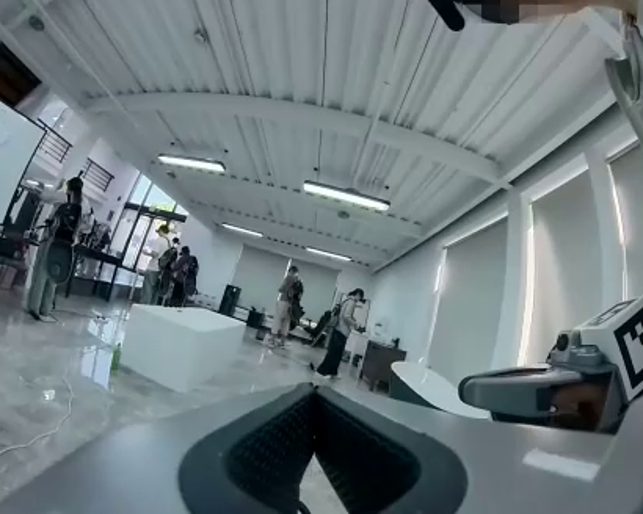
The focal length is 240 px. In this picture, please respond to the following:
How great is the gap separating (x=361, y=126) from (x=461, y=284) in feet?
8.032

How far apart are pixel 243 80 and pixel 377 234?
3476 millimetres

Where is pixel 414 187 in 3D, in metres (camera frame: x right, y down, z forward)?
(1.303, -0.982, 3.142)

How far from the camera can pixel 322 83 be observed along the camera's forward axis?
77.09 inches

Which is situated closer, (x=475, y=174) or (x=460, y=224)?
(x=475, y=174)

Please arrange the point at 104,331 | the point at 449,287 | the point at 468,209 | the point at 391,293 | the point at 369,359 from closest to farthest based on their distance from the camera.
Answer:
the point at 104,331 < the point at 468,209 < the point at 449,287 < the point at 369,359 < the point at 391,293

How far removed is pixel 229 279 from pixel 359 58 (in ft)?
13.181

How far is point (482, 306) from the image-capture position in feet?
8.266

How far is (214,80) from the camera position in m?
2.068

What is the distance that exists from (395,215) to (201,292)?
391.9 cm

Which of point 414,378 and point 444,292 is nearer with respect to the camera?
point 414,378

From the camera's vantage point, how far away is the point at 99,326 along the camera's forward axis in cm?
214.3

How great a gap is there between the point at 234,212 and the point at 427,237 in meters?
3.745

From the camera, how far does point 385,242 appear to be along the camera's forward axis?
15.253 feet

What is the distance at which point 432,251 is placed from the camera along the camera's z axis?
3.978m

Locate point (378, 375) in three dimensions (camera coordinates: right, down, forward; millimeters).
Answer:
(983, 1992, 3658)

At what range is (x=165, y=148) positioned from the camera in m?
3.452

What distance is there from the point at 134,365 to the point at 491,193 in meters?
4.194

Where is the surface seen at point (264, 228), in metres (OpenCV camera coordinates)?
(-1.127, -0.581, 4.557)

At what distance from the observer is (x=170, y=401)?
4.621 feet

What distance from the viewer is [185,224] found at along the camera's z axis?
4.508 meters

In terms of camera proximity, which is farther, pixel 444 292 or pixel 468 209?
pixel 444 292

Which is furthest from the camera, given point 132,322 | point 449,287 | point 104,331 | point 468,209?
point 449,287
